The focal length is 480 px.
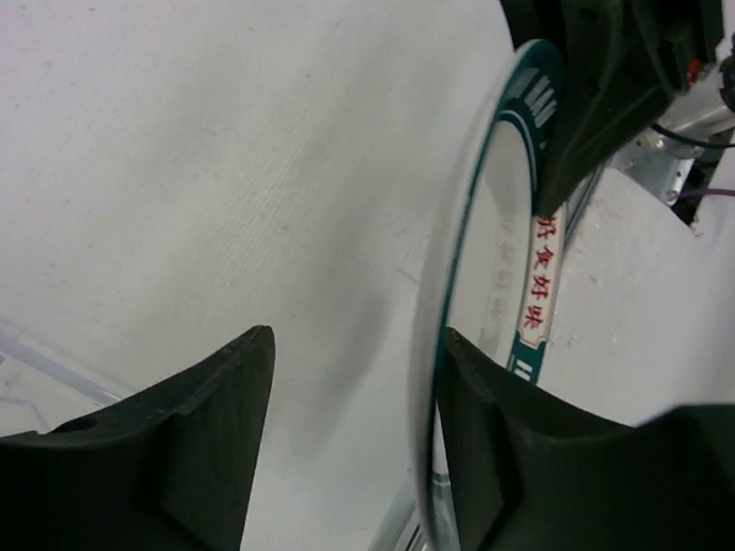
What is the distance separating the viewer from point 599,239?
49.5 cm

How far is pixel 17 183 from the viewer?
37.4cm

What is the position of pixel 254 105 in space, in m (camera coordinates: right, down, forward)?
(-0.100, -0.150, 0.426)

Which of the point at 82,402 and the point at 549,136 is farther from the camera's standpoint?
the point at 82,402

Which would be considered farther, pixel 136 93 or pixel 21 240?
pixel 136 93

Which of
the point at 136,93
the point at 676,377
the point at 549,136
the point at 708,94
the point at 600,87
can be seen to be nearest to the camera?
the point at 600,87

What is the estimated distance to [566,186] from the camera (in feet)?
0.77

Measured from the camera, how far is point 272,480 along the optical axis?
0.40 meters

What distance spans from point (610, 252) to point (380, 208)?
25.1 cm

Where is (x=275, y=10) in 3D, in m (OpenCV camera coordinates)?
(-0.085, -0.242, 0.440)

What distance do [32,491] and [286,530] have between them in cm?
39.8

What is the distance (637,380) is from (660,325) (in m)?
0.07

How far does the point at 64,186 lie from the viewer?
1.253ft

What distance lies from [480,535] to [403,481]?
14.28 inches

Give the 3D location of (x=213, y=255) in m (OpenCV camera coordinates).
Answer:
(-0.130, -0.017, 0.405)

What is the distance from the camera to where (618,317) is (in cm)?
49.2

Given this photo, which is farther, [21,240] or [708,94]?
[708,94]

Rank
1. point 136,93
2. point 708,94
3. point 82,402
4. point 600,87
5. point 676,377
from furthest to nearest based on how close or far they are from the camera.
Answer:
point 676,377 > point 708,94 > point 136,93 > point 82,402 > point 600,87

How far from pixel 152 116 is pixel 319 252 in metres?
0.18

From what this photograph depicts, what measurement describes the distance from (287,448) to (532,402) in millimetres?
356

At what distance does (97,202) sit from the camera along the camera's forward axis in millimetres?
387

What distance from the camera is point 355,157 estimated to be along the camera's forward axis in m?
0.45

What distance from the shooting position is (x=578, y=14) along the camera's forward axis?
0.17 meters
